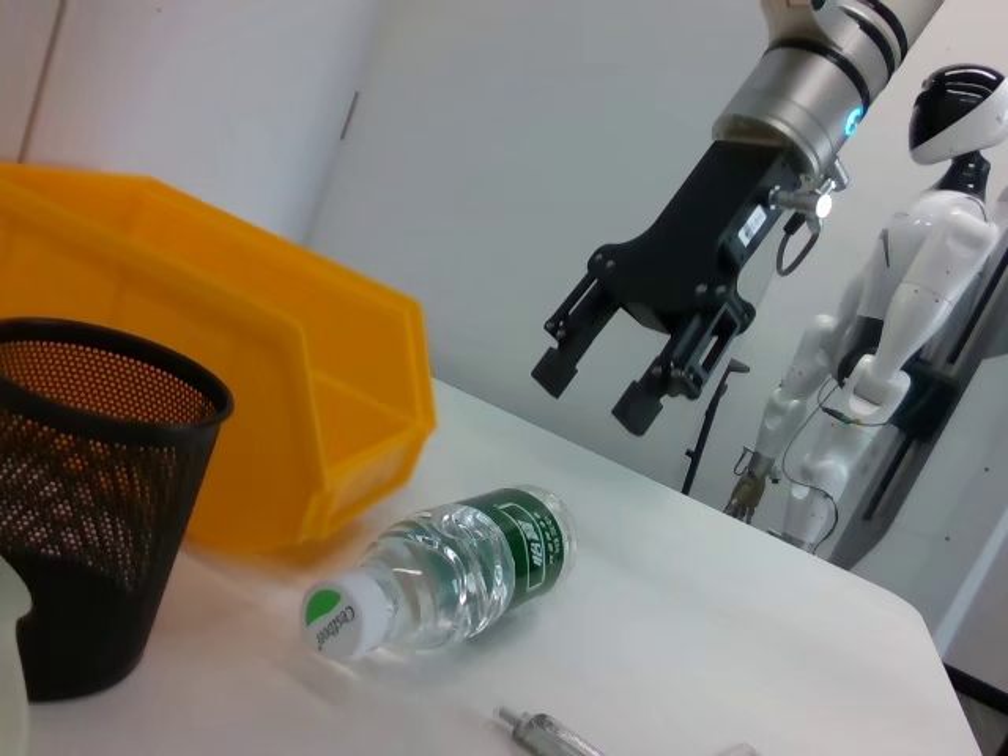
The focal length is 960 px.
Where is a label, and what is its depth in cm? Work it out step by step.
Position in the image: (526, 520)
Edge pixels: (500, 490), (544, 591)
Size in pixels = √((544 − 500)² + (591 − 490)²) = 110 px
True size ≈ 5.3 cm
Depth = focal length × true size ÷ size in pixels = 960 × 5.3 ÷ 110 = 46.3 cm
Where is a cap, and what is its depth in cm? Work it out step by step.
Position in the image: (344, 610)
Edge pixels: (302, 633), (388, 601)
Size in pixels = √((388 − 302)² + (633 − 601)²) = 92 px
True size ≈ 3.5 cm
Depth = focal length × true size ÷ size in pixels = 960 × 3.5 ÷ 92 = 36.5 cm
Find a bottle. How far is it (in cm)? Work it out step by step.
Position in the image: (463, 563)
Edge pixels: (417, 514), (456, 640)
Size in pixels = √((456 − 417)² + (640 − 514)²) = 132 px
True size ≈ 5.7 cm
Depth = focal length × true size ÷ size in pixels = 960 × 5.7 ÷ 132 = 41.5 cm
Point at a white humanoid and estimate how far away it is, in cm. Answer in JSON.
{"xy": [936, 244], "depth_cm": 175.9}
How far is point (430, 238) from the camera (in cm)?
86.9
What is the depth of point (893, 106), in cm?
255.4
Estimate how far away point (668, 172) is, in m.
0.81
